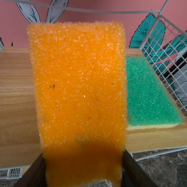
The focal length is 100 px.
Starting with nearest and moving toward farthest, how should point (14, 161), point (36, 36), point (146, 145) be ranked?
point (36, 36), point (14, 161), point (146, 145)

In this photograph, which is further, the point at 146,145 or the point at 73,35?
the point at 146,145

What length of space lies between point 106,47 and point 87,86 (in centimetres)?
2.7

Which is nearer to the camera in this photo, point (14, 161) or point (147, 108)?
point (14, 161)

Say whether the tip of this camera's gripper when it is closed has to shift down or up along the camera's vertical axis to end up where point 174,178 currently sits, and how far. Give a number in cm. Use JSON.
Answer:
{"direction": "down", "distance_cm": 20.1}

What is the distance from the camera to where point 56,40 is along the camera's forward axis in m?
0.063

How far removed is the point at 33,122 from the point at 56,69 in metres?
0.088

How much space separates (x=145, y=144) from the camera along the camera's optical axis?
134 millimetres

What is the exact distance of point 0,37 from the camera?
339mm

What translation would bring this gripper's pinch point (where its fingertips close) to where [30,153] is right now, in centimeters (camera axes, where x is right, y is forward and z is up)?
(-5.7, 1.0, -1.1)

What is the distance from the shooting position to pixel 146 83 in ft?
0.520

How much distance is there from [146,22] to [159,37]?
0.106m

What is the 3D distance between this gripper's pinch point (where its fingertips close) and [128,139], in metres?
0.063

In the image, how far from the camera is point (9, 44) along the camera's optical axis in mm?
363

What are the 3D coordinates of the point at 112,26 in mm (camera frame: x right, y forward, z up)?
(12, 68, 40)

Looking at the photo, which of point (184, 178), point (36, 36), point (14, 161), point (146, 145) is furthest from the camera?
point (184, 178)

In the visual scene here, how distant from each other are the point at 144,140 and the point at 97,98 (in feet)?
0.331

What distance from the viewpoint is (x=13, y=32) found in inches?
13.31

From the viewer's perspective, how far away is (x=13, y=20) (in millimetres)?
313

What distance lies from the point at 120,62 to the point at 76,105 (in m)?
0.041

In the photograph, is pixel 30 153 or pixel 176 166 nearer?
pixel 30 153

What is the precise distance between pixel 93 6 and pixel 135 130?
1.222 feet

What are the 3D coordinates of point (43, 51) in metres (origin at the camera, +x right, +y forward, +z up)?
(-0.031, 0.062, 0.024)

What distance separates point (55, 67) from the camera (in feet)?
0.212

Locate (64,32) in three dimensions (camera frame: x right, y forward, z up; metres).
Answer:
(-0.018, 0.063, 0.036)

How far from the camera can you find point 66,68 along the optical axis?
0.066m

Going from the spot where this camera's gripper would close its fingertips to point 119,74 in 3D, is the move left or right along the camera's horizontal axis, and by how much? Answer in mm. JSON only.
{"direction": "right", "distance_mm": 26}
